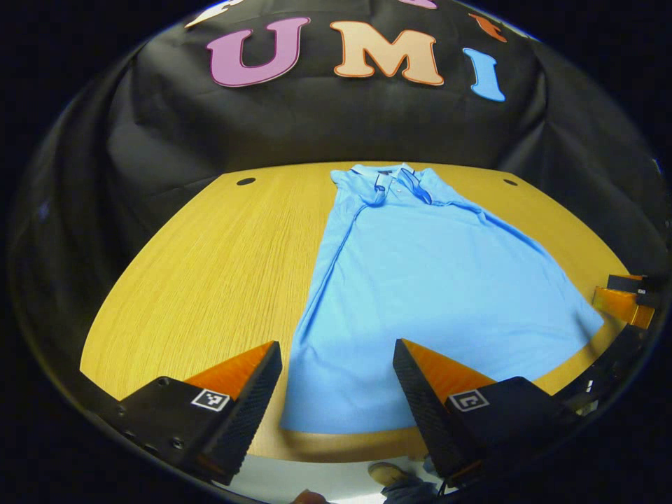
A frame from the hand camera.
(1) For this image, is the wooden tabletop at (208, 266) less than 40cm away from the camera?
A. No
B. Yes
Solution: B
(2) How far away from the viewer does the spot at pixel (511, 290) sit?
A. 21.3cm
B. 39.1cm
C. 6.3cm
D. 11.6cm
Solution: A
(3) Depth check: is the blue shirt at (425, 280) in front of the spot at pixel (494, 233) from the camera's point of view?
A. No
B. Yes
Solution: B
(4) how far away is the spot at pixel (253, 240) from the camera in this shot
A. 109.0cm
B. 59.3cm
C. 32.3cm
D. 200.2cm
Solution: C
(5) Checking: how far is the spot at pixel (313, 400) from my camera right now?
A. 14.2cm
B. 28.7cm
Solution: A
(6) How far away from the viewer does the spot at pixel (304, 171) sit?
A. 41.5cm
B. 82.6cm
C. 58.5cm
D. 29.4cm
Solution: C
